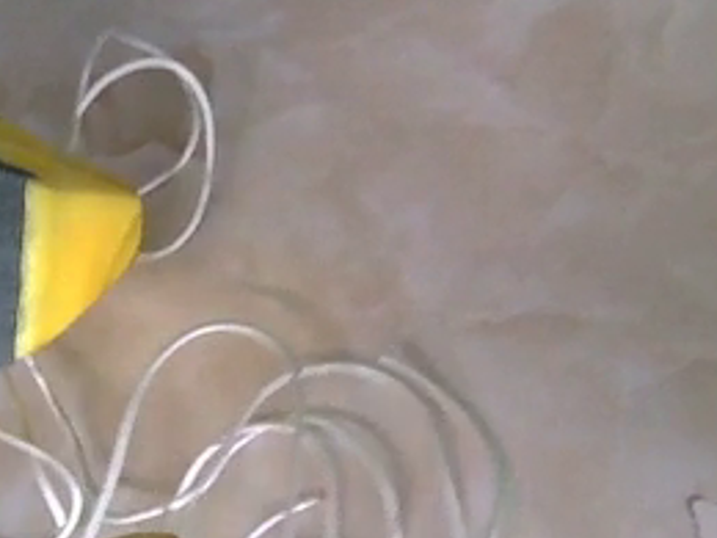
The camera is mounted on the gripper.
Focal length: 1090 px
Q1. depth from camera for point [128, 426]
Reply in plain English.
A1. 0.245 m, roughly.

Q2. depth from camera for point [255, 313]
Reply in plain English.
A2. 0.233 m, roughly.

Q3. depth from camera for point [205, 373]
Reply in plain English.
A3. 0.237 m, roughly.

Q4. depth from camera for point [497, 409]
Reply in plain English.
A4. 0.201 m, roughly.

